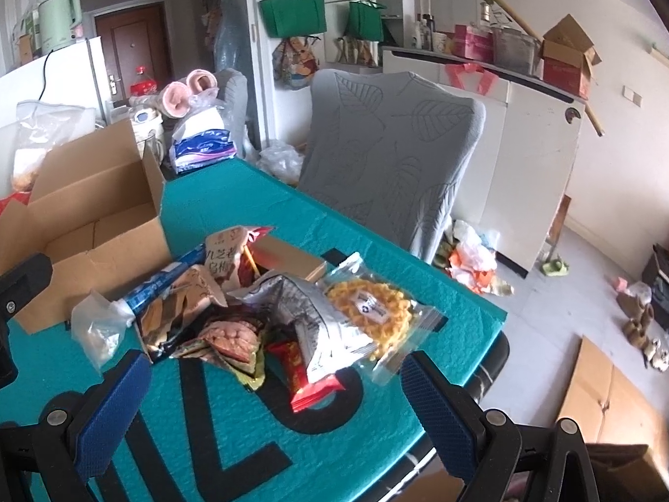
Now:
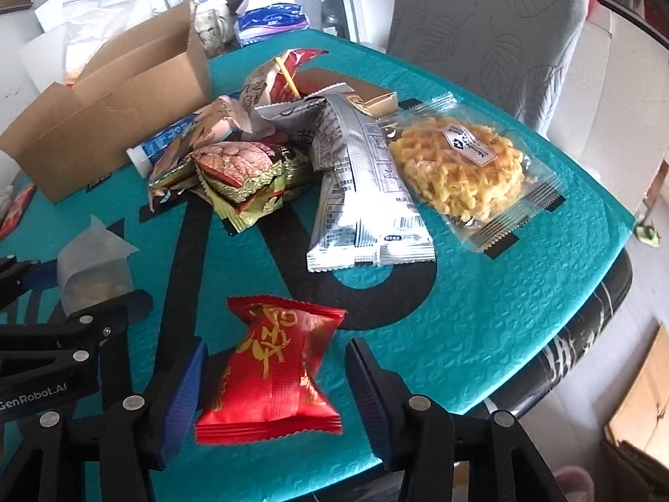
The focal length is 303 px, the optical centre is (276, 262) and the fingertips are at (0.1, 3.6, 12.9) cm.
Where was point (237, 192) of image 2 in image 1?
[249, 366]
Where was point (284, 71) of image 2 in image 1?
[246, 251]
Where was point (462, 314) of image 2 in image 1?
[383, 411]
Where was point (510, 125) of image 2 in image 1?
[406, 262]
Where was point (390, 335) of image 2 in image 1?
[343, 431]
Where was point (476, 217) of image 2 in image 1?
[383, 353]
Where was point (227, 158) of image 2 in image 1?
[232, 340]
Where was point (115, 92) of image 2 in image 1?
[96, 247]
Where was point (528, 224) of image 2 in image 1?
[420, 346]
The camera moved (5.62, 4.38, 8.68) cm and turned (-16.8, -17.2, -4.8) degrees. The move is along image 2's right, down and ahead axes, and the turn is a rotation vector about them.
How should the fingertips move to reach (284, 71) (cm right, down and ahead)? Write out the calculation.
Match in image 1: (246, 251)
Lens distortion: too large to triangulate
Depth ≈ 17.7 cm
Right of the camera ≈ 0.5 cm
Down from the camera ≈ -13.0 cm
From the fingertips = (right, down, depth) − fingertips = (0.5, -13.0, 17.7) − (0.1, 3.6, 12.9) = (0.4, -16.6, 4.8) cm
If I closed now, would that point be between the fingertips? no
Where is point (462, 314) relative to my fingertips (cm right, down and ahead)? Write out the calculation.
Match in image 1: (383, 411)
Lens distortion: too large to triangulate
Depth ≈ 11.8 cm
Right of the camera ≈ 8.5 cm
Down from the camera ≈ 2.4 cm
From the fingertips = (right, down, depth) − fingertips = (8.5, 2.4, 11.8) − (0.1, 3.6, 12.9) = (8.4, -1.2, -1.1) cm
If I closed now, would that point be between the fingertips? no
